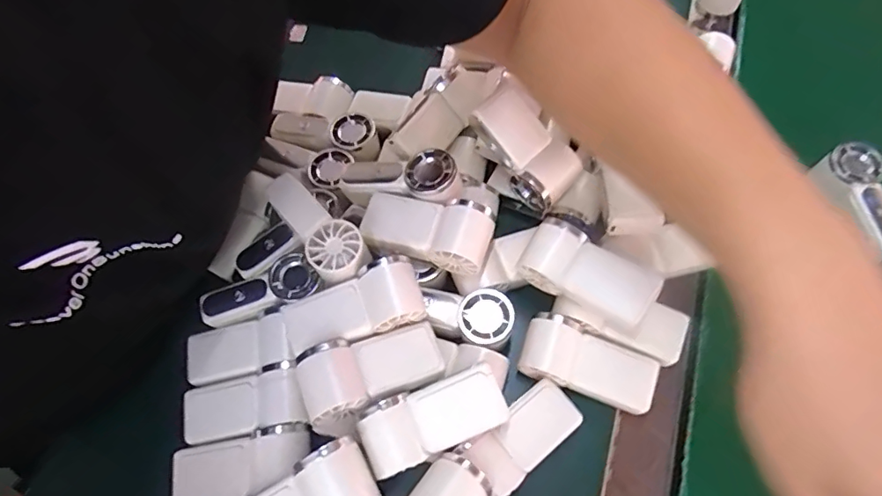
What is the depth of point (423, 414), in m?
0.311
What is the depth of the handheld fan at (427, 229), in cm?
37.7
